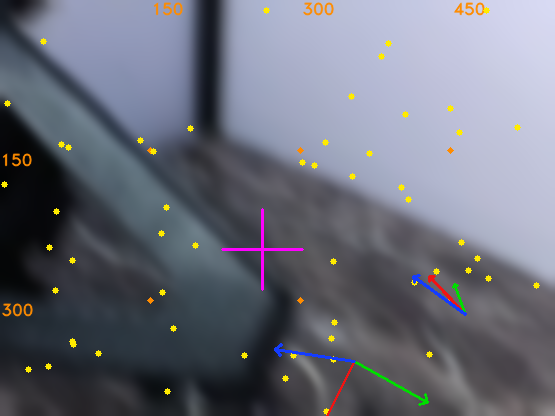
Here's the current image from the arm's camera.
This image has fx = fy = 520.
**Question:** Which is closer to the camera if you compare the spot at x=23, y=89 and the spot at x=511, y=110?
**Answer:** The spot at x=23, y=89.

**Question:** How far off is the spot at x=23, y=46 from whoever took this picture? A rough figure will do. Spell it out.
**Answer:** Seventy-six millimetres.

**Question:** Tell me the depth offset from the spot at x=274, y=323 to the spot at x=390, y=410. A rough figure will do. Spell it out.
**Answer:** Three hundred three millimetres.

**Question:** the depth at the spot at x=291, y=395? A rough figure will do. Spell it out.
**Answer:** Three hundred seventy-seven millimetres.

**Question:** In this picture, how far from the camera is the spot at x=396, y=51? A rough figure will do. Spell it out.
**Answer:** Six hundred thirteen millimetres.

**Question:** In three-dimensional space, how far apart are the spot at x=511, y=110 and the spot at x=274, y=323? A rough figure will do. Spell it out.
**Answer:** Five hundred fifty-six millimetres.

